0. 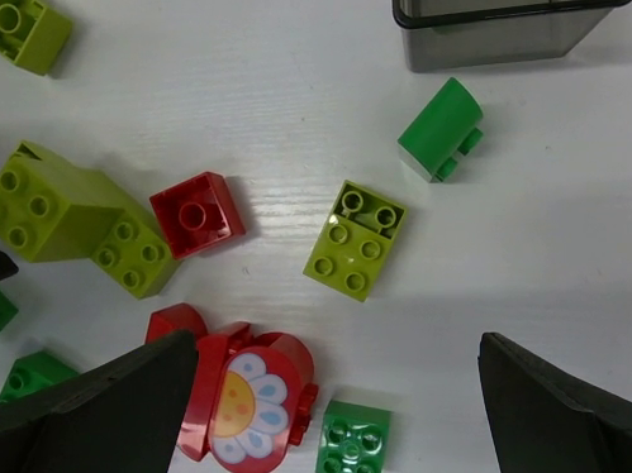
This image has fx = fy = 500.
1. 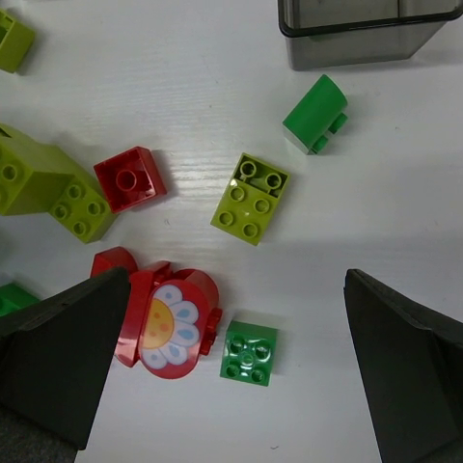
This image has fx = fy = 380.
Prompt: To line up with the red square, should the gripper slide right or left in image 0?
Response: Left

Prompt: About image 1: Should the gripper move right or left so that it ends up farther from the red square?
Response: Right

